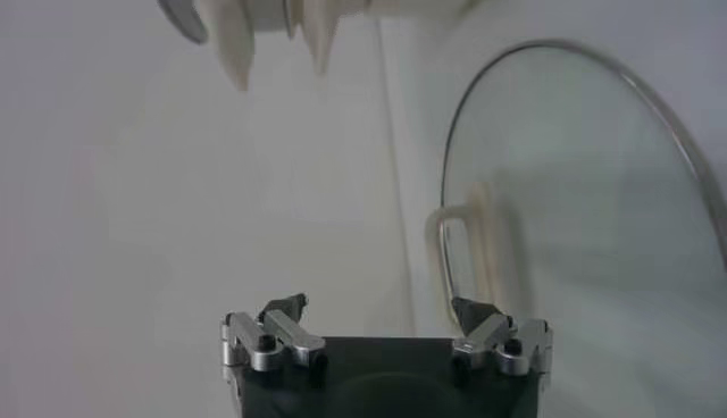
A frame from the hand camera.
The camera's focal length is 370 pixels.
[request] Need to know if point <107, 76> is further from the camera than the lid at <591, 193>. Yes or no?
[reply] Yes.
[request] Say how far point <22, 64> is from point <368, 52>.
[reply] 0.490 m.
